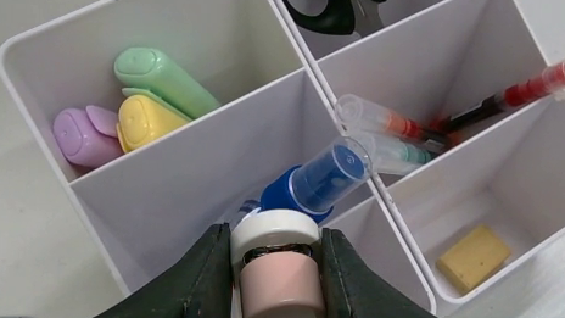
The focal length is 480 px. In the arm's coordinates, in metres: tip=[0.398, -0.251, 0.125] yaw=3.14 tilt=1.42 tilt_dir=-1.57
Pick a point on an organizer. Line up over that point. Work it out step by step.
Organizer: at (457, 42)
Going straight down, the gripper lands at: (282, 237)
Offset right in the picture ~ 0.080 m
Offset up in the picture ~ 0.108 m
Picture right, in the arm's axes = (cos(yaw), sin(yaw)) = (cos(3.14), sin(3.14)) = (-1.000, 0.002)
Picture up, in the arm's axes = (-sin(yaw), cos(yaw)) = (-0.002, -1.000)
Move = offset right * picture right + offset up * picture up = 0.080 * (-1.000, 0.002) + 0.108 * (-0.002, -1.000) = (-0.080, -0.108) m
Goal = tip + move = (0.398, -0.251) + (-0.080, -0.108) = (0.318, -0.359) m
Distance to move = sqrt((-0.080)**2 + (-0.108)**2) = 0.134 m
Lined up before the move (within 0.02 m)? 0.134 >= 0.02, so no
